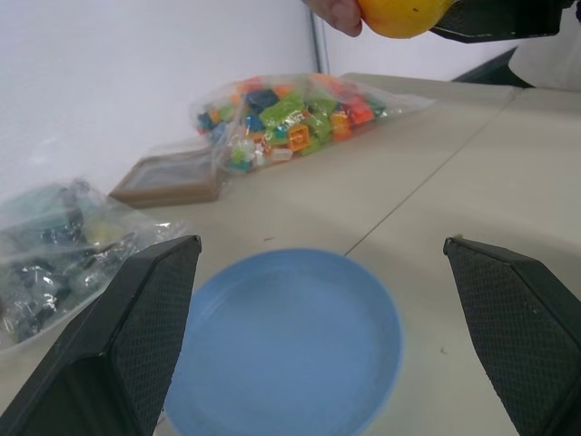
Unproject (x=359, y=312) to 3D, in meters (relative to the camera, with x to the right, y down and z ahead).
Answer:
(0.057, 0.079, 0.299)

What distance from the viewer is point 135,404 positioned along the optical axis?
63 mm

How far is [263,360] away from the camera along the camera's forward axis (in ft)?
0.930

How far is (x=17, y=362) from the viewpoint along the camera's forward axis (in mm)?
340

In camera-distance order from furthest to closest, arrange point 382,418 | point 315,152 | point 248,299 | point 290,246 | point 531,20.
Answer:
point 315,152
point 290,246
point 248,299
point 382,418
point 531,20

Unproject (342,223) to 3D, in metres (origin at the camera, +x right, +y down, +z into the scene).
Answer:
(0.059, 0.006, 0.412)

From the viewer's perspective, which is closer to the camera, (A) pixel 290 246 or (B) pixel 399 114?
(A) pixel 290 246

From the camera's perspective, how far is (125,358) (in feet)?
0.198

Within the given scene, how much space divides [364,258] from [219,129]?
359mm

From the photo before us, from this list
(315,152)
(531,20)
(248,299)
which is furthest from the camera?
(315,152)

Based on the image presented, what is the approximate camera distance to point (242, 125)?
55.8cm

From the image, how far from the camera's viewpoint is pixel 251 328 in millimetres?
311

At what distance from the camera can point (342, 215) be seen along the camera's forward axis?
1.390 feet

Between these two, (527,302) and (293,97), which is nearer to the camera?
(527,302)

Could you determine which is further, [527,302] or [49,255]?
[49,255]

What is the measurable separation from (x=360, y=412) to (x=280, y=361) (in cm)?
7.3

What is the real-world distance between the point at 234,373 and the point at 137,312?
0.777ft

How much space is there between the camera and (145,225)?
1.267 feet

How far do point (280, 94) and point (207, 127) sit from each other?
147 millimetres

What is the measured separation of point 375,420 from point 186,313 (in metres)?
0.197

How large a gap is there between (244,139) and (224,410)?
1.264 ft

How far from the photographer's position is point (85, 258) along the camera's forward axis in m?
0.374

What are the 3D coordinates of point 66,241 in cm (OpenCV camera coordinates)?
(-25.1, 2.5, 39.8)
